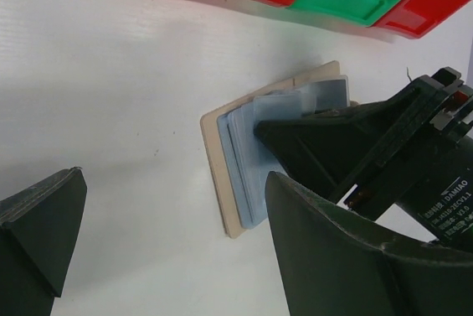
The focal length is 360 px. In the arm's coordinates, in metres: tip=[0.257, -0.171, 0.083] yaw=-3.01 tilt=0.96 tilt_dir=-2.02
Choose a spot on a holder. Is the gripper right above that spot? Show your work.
Holder: at (213, 160)
Spot straight below the gripper: (94, 152)
Offset right in the image: about 0.094 m
Offset up in the image: about -0.015 m
Image right, in the arm's axes = (cos(yaw), sin(yaw)) = (cos(-3.01), sin(-3.01)) = (-0.991, -0.131)
Image up, in the arm's axes = (-sin(yaw), cos(yaw)) = (0.131, -0.991)
Move = offset right * image right + offset up * image up = 0.094 * (-0.991, -0.131) + (-0.015) * (0.131, -0.991) = (-0.095, 0.003) m
New position = tip + move = (0.257, -0.171) + (-0.095, 0.003) = (0.162, -0.168) m
Distance to move = sqrt((-0.095)^2 + 0.003^2) = 0.095 m
Lined up (within 0.02 m)? 0.095 >= 0.02, so no
